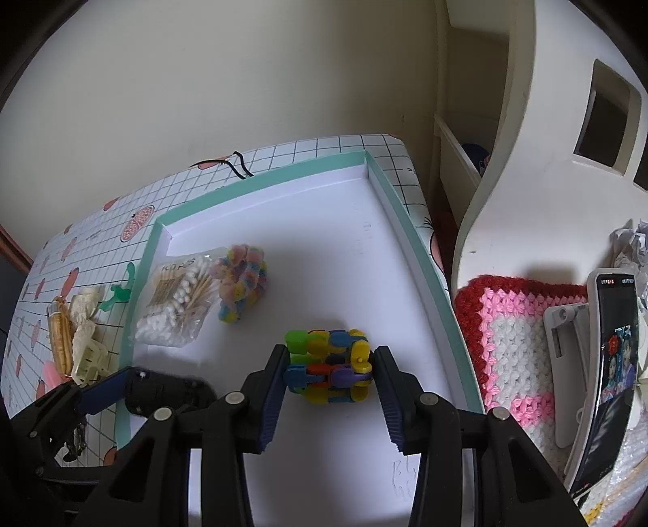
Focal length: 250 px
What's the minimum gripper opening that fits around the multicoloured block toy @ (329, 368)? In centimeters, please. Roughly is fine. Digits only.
4
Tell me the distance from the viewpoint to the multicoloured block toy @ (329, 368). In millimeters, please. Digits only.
106
